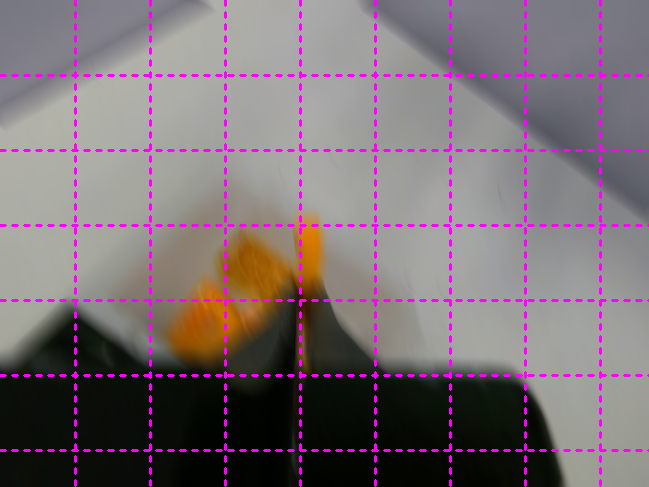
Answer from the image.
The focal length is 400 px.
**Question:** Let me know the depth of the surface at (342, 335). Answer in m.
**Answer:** Approx. 0.096 m.

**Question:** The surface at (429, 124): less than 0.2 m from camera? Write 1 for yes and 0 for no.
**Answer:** 0

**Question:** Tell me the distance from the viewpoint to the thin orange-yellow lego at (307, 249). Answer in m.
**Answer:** Approx. 0.144 m.

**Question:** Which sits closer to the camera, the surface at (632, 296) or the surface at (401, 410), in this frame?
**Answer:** The surface at (401, 410).

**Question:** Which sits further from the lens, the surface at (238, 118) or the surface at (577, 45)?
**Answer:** The surface at (577, 45).

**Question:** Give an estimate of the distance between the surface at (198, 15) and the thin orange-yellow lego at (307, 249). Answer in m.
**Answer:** Approx. 0.359 m.

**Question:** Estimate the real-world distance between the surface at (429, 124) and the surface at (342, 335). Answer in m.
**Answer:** Approx. 0.371 m.

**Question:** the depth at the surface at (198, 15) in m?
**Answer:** Approx. 0.392 m.

